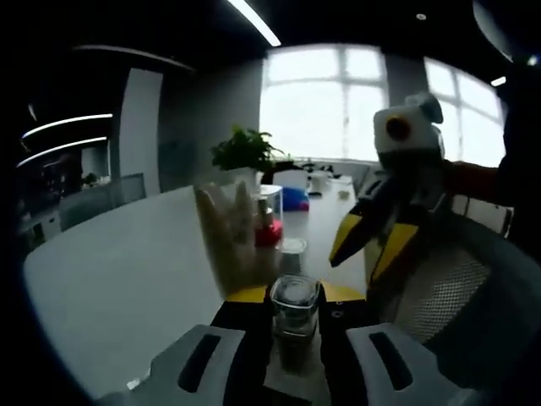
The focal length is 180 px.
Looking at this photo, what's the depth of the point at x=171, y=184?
107.1 in
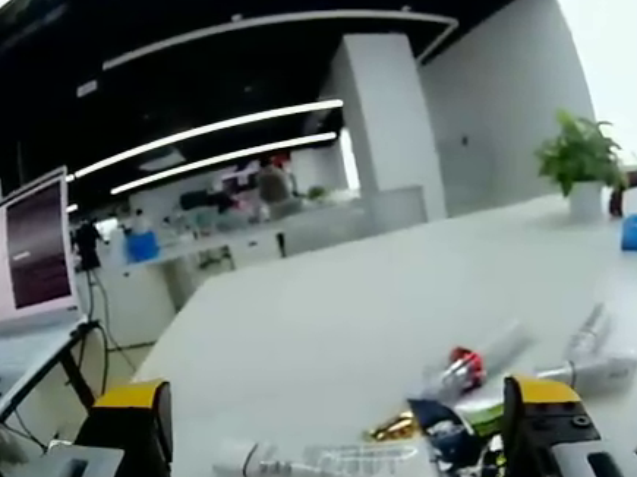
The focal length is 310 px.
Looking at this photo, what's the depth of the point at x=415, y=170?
110.5 in
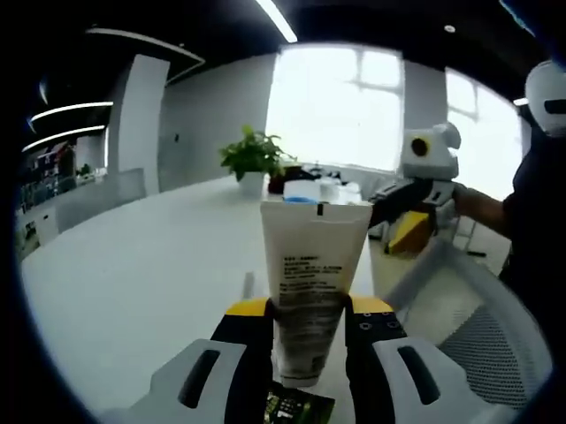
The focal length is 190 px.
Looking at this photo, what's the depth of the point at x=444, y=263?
8.9 in
